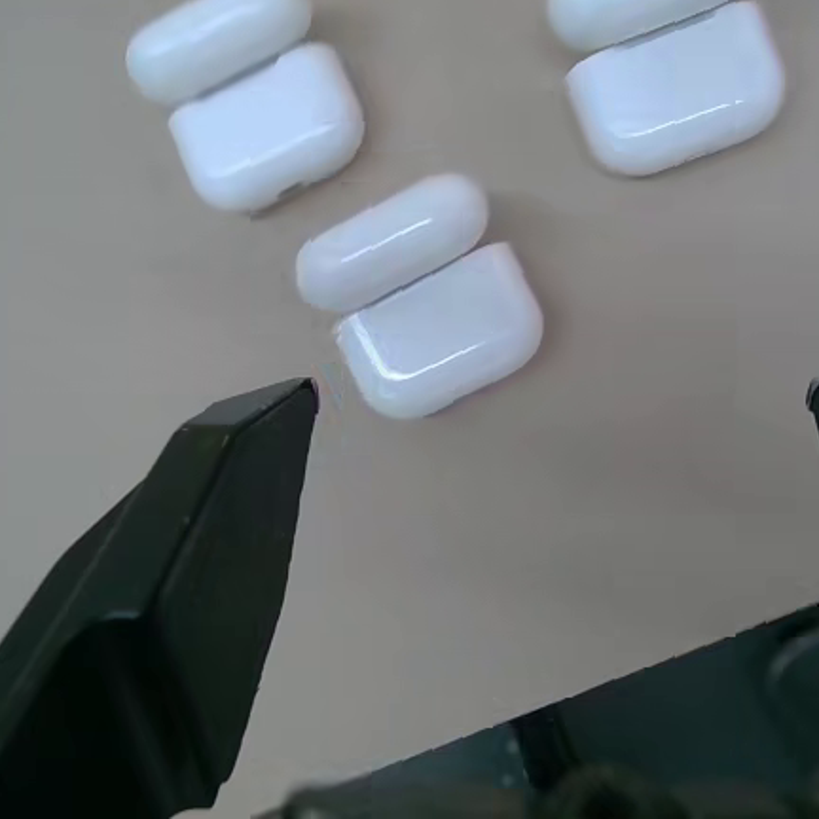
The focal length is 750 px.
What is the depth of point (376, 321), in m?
0.17
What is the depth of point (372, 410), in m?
0.18
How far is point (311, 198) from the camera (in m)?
0.19
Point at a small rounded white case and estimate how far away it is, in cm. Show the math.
Location: (672, 97)
Edge pixels: (582, 128), (778, 57)
Span in pixels = sqrt((778 - 582)^2 + (128 - 57)^2) = 208 px
Physical span ≈ 4.6 cm
Depth = focal length * physical span / span in pixels = 750 * 4.6 / 208 = 16.6 cm
